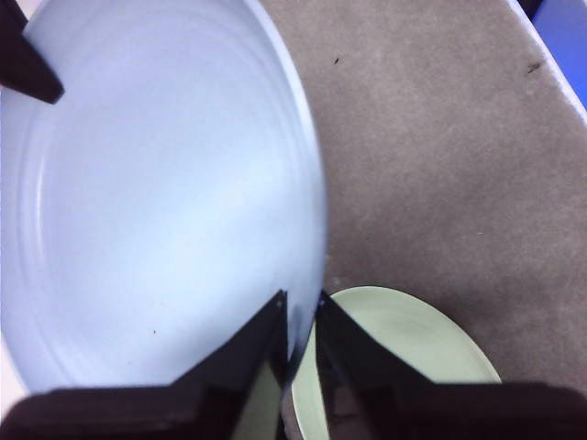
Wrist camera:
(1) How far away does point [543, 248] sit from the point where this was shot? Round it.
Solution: 10 inches
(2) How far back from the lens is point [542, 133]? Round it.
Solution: 10 inches
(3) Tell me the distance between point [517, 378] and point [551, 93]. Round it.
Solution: 7 inches
